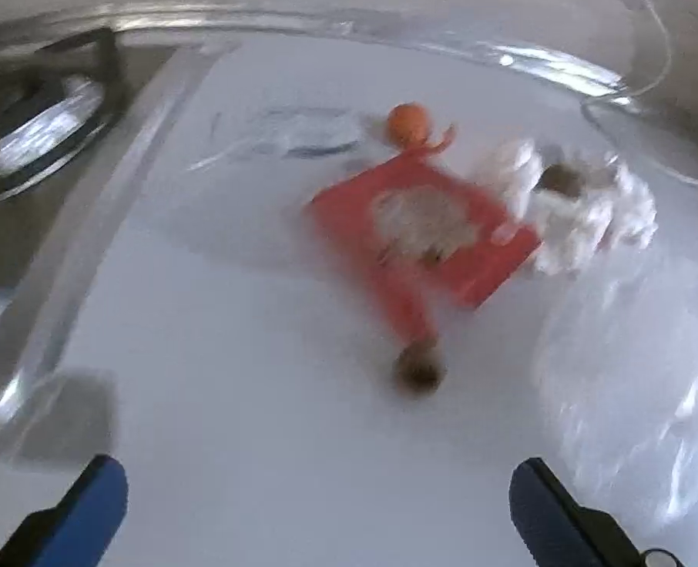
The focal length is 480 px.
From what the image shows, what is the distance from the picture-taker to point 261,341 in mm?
230

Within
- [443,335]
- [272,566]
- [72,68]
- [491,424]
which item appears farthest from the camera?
[72,68]

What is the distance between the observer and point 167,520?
0.550 ft

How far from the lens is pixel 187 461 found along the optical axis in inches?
7.32

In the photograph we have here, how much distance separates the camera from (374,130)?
14.60 inches

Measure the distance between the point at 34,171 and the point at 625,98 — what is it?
2.180 ft

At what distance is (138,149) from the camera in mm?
317

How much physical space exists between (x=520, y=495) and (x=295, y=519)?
11.1 cm

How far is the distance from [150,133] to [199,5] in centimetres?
26.2

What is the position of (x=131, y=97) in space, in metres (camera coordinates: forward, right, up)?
(0.359, -0.184, 0.167)

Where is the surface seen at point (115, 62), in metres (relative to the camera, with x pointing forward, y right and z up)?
(0.351, -0.200, 0.203)

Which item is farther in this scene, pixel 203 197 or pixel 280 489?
pixel 203 197

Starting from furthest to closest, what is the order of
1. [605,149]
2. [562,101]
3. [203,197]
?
[562,101]
[605,149]
[203,197]

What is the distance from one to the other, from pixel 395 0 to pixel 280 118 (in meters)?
0.252

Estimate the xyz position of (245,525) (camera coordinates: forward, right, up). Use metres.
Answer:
(0.172, -0.042, -0.098)

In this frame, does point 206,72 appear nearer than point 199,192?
No

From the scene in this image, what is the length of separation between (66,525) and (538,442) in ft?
0.694

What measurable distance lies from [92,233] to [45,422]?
12.3cm

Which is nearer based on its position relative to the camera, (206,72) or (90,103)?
(90,103)

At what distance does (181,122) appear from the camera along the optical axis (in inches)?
13.77

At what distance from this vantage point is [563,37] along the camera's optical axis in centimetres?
48.5

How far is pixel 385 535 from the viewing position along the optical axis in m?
0.177

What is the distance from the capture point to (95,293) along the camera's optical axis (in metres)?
0.235
